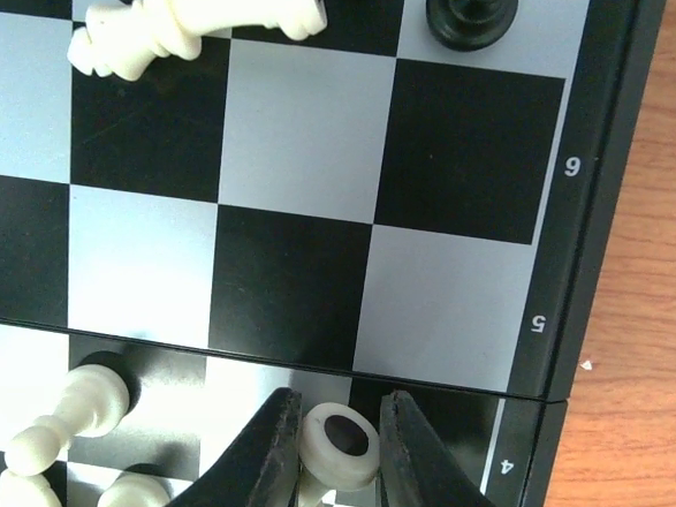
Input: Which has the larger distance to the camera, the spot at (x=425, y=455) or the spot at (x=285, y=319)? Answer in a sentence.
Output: Checking the spot at (x=425, y=455) against the spot at (x=285, y=319), the farther from the camera turns out to be the spot at (x=285, y=319).
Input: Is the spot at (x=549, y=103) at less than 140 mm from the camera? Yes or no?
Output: Yes.
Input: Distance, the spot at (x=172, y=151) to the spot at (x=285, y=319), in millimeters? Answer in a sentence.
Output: The spot at (x=172, y=151) and the spot at (x=285, y=319) are 41 mm apart.
